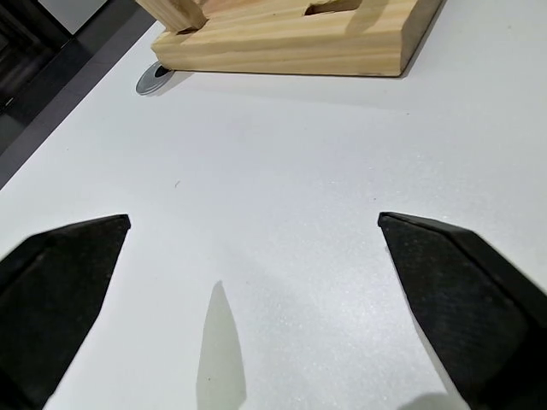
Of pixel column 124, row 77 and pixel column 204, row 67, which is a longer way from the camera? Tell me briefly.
That would be pixel column 124, row 77.
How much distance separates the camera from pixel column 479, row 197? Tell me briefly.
Approximately 10.5 centimeters.
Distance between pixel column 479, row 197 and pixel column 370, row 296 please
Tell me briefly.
It comes to 6.0 centimeters.
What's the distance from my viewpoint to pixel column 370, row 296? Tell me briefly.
Approximately 10.4 centimeters.
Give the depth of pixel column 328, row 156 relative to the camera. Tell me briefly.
That's 14.9 centimeters.
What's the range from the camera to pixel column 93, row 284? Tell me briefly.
7.9 centimeters.
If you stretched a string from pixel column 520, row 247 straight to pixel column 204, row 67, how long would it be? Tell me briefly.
Estimated: 27.8 centimeters.
